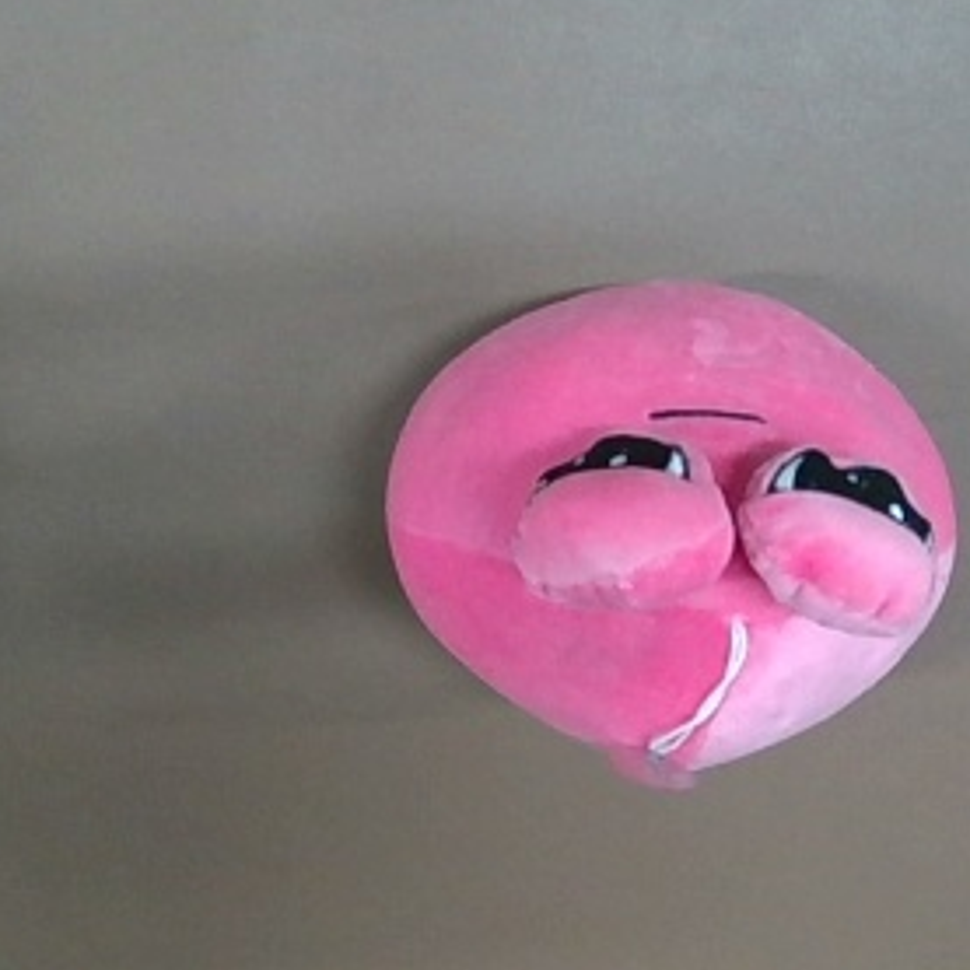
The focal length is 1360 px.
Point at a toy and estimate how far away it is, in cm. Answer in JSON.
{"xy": [670, 516], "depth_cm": 32.7}
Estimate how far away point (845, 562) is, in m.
0.336
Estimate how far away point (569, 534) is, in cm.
33.4
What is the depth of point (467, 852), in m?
0.566
